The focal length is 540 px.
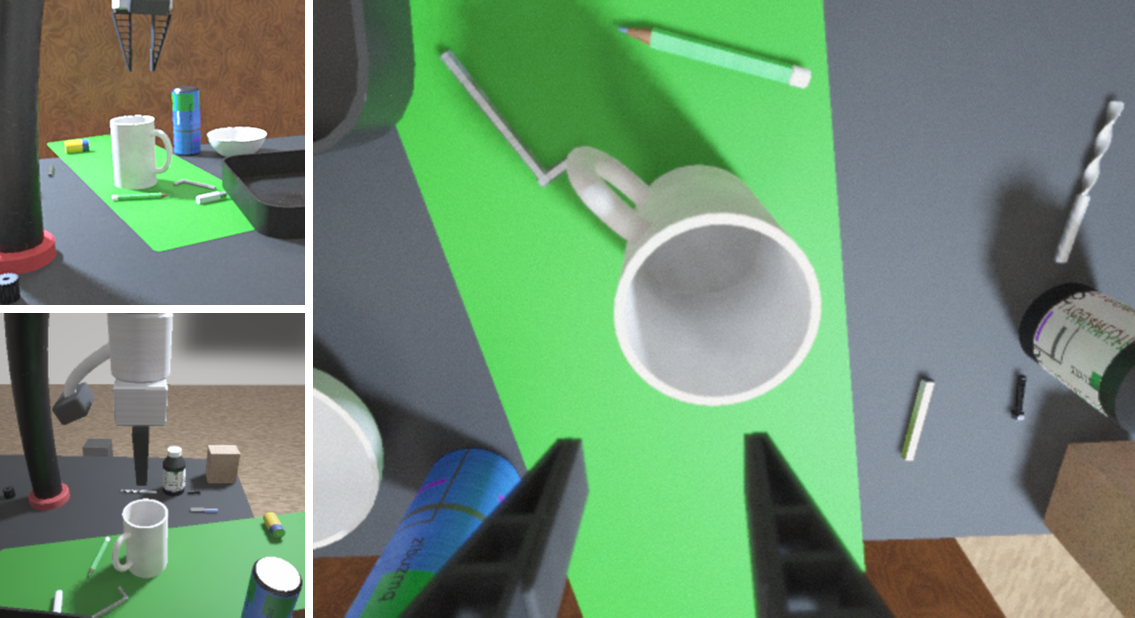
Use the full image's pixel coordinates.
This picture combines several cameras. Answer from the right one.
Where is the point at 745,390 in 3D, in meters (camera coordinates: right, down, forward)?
(0.008, 0.030, 0.203)

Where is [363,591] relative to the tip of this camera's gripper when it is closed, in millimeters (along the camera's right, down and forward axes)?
(-145, 91, 124)

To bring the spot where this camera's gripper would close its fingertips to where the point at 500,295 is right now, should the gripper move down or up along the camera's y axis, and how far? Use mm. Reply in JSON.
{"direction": "up", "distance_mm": 39}

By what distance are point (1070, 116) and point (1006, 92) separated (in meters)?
0.04

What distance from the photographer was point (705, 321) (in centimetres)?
26.5

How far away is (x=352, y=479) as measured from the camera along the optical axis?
0.31 metres

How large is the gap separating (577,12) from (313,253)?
0.18 m

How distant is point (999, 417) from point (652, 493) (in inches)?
9.21

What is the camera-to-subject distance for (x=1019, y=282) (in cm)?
32.2

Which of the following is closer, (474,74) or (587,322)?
(474,74)

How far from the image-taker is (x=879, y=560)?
0.73 m

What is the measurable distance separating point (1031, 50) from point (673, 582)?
39.0 centimetres

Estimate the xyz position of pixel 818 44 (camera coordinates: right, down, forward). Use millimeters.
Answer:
(45, -126, 259)

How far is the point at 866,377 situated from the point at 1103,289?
15.3 centimetres

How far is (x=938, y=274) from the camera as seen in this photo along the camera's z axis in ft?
1.03

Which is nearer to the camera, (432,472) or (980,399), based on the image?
(432,472)

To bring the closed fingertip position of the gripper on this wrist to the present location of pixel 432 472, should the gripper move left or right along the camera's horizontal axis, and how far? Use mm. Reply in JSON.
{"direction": "left", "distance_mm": 153}

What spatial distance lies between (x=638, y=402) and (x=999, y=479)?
0.849ft

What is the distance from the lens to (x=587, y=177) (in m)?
0.19

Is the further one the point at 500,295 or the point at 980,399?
the point at 980,399

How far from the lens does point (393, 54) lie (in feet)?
0.73

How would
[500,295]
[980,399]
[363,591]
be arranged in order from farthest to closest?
[980,399] → [500,295] → [363,591]

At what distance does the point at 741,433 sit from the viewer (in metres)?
0.34

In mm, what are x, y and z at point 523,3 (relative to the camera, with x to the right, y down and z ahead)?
(-88, -135, 240)

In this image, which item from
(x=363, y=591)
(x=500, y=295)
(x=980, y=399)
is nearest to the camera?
(x=363, y=591)

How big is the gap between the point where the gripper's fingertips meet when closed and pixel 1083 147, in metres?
0.30

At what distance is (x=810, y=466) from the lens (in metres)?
0.36
